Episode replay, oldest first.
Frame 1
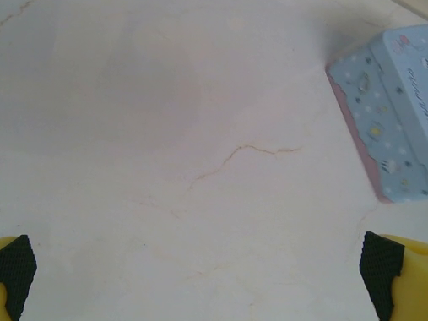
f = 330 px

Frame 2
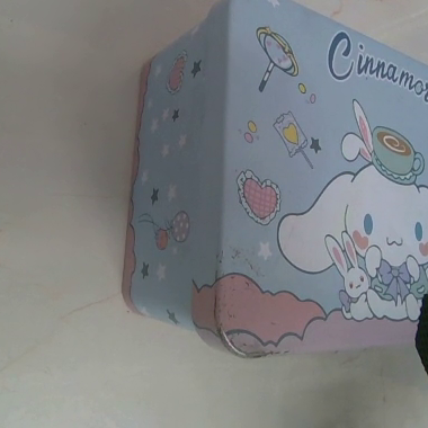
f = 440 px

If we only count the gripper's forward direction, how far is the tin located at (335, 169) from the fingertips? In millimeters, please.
Approx. 81mm
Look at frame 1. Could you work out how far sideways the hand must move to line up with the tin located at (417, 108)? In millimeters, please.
Right 210mm
